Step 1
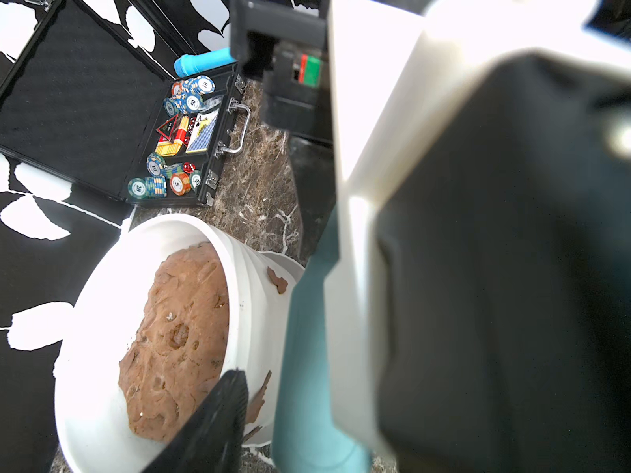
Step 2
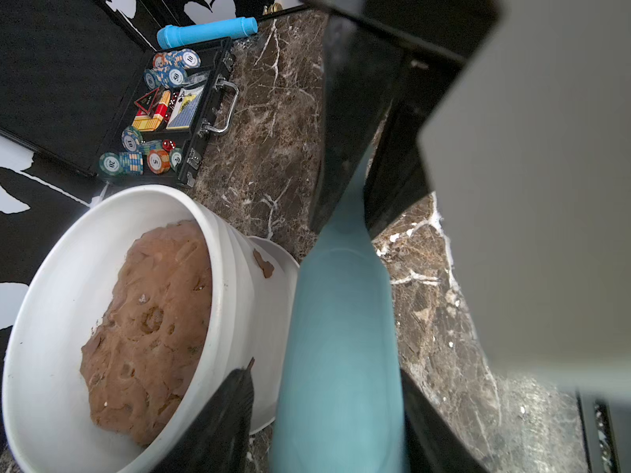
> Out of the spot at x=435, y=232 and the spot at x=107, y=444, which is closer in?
The spot at x=107, y=444
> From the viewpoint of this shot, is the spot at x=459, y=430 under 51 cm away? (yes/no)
Yes
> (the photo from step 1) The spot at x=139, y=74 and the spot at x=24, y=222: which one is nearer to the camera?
The spot at x=24, y=222
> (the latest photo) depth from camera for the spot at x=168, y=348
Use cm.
About 22.6 cm
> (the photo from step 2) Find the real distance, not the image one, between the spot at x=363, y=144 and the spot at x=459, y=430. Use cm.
About 28.5 cm
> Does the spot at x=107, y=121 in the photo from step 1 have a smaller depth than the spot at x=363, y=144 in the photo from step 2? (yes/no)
No
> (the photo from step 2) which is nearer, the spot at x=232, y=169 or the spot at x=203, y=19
The spot at x=232, y=169
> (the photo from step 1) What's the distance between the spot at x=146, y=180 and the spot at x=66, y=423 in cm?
About 42.0 cm
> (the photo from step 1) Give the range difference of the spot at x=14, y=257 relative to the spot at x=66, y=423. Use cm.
About 20.3 cm
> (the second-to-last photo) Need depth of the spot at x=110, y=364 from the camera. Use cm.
About 27.3 cm
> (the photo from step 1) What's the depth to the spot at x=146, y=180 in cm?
About 53.0 cm
